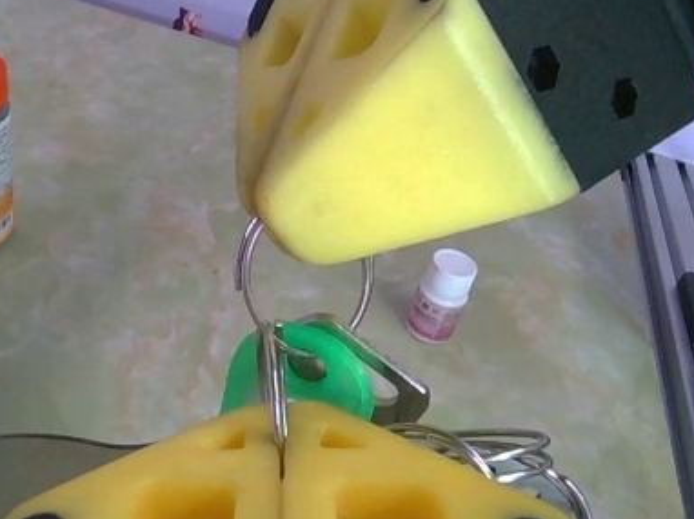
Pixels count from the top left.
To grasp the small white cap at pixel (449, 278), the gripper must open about 25 mm.
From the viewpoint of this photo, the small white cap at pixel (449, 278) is 393 mm away.
